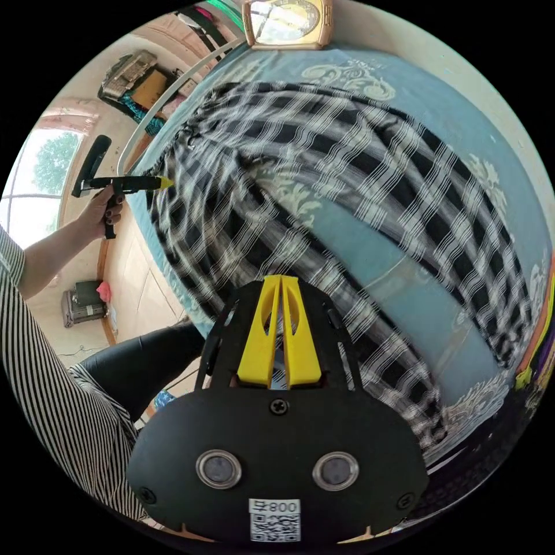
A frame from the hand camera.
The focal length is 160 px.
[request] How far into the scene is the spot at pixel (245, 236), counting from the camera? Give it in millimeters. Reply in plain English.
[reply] Relative to the camera, the spot at pixel (245, 236) sits at a depth of 231 millimeters.
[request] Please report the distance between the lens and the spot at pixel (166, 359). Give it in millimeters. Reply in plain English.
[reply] Relative to the camera, the spot at pixel (166, 359) sits at a depth of 300 millimeters.
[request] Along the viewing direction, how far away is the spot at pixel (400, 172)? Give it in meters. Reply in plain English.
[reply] Relative to the camera, the spot at pixel (400, 172) sits at a depth of 0.151 meters.
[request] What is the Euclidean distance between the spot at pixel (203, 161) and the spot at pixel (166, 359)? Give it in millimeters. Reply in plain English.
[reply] In the real scene, the spot at pixel (203, 161) and the spot at pixel (166, 359) are separated by 445 millimeters, point to point.
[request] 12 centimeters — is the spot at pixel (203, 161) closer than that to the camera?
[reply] No
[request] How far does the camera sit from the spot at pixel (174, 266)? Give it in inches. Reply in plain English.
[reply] The camera is separated from the spot at pixel (174, 266) by 10.8 inches.
